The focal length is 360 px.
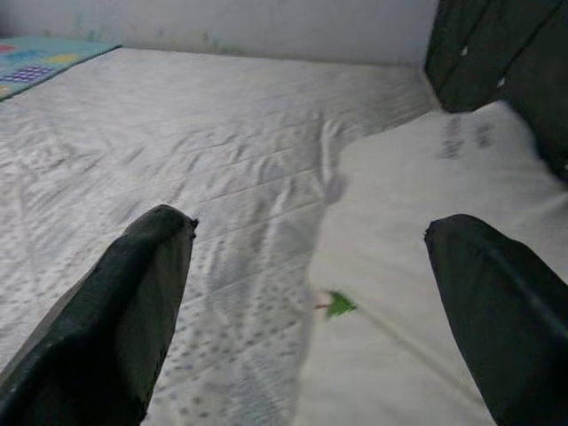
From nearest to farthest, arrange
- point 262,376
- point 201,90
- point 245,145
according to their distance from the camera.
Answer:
point 262,376 < point 245,145 < point 201,90

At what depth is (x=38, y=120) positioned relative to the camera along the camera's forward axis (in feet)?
2.979

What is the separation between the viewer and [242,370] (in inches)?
16.00

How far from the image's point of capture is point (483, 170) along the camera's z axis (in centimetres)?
40.7

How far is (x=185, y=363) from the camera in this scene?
41.0 centimetres

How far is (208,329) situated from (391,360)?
245 mm

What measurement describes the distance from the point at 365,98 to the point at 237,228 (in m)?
0.642

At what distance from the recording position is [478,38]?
76.2 centimetres

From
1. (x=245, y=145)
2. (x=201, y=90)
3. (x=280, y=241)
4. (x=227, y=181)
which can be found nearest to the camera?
(x=280, y=241)

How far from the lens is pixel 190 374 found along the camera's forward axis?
1.317 ft

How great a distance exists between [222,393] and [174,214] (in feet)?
1.158

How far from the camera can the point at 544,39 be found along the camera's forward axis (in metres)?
0.523

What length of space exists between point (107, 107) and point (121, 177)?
0.368m

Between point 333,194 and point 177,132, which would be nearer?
point 333,194

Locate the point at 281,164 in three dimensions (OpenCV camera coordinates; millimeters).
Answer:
(-4, -94, 753)

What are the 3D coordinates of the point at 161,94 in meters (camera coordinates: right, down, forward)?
(-0.350, -0.333, 1.046)

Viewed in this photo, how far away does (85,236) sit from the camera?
0.570m

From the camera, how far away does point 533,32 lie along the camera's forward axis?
1.811 ft

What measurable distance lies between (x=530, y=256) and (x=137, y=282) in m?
0.078

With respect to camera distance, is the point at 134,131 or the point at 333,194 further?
the point at 134,131

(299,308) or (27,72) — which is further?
(27,72)

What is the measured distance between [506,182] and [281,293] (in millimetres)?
299

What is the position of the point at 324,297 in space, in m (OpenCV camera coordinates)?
(0.040, 0.087, 0.362)
